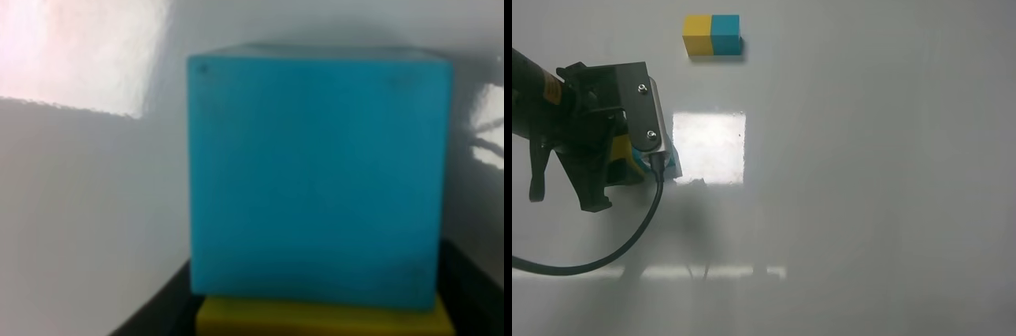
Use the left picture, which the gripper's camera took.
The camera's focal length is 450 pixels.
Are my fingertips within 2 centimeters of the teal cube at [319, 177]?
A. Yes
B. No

B.

